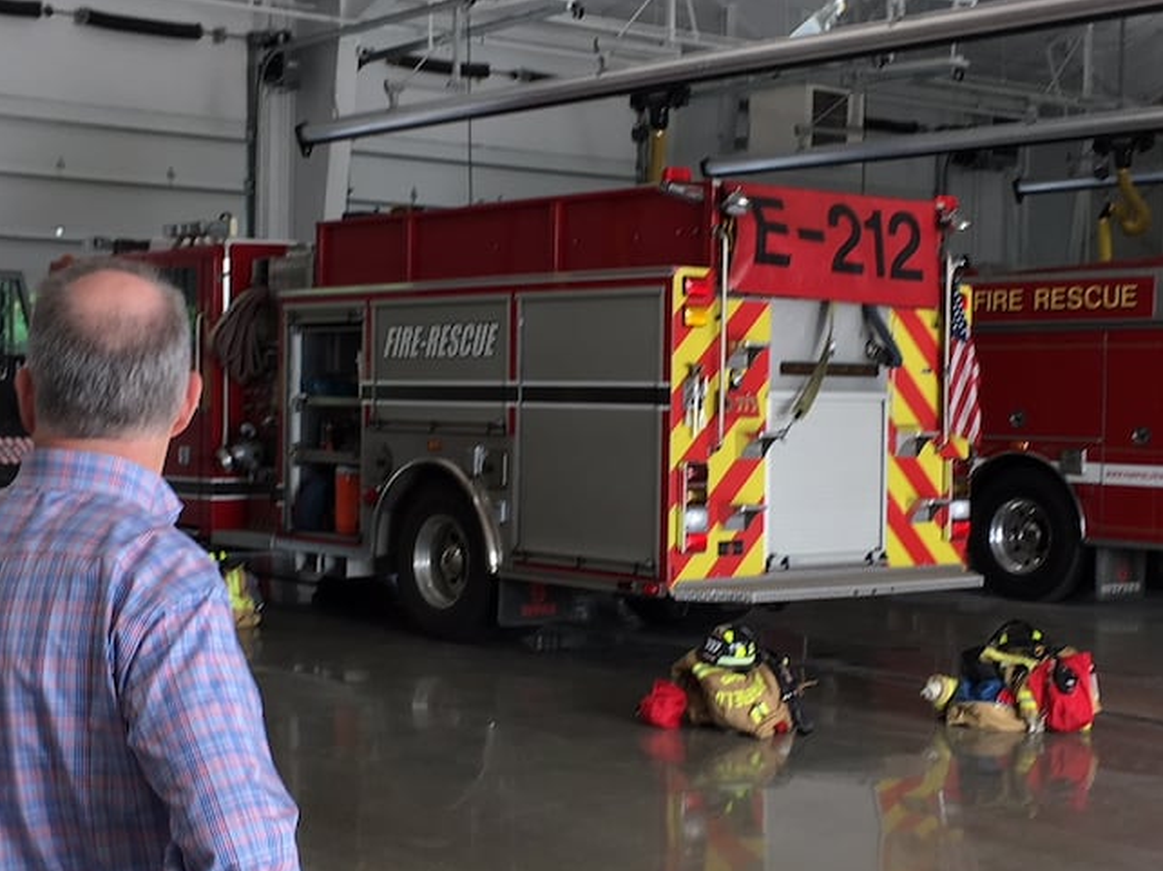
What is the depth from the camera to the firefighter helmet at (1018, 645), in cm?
906.2
